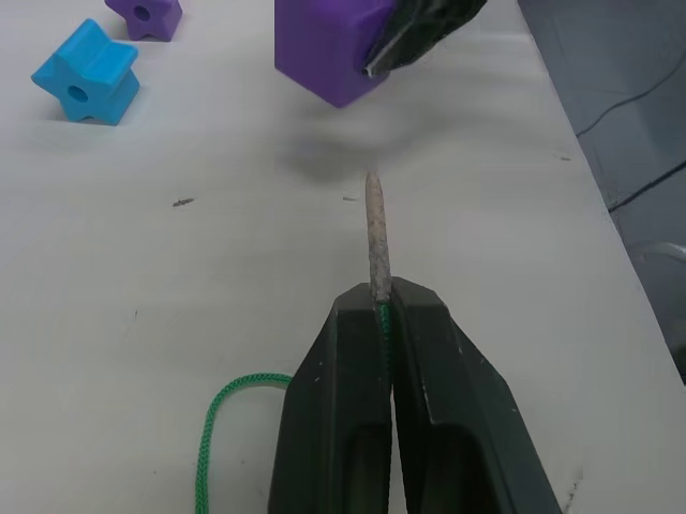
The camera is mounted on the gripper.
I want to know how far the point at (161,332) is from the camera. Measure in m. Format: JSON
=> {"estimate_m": 0.135}
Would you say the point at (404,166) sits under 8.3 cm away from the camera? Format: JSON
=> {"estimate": false}
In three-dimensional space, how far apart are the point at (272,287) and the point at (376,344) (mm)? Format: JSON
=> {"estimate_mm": 79}
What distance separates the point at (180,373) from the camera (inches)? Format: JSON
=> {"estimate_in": 5.0}
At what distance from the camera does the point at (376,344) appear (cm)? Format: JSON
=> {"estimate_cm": 7.1}
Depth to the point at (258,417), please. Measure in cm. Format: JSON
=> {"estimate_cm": 11.9}
